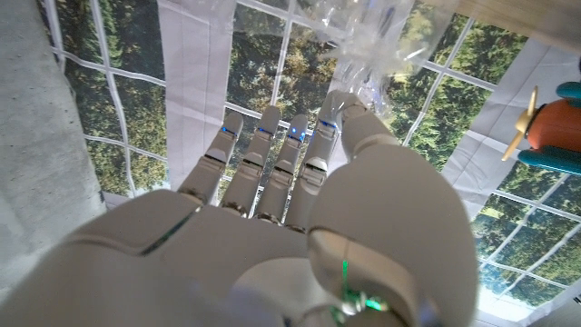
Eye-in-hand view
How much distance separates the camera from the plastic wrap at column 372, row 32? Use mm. 396 mm
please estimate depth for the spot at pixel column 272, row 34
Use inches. 16.5 in
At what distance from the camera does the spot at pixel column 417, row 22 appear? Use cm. 38.3 cm
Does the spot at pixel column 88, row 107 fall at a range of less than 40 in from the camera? yes
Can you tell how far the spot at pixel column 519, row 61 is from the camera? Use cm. 39.6 cm
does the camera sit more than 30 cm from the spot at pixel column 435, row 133 yes
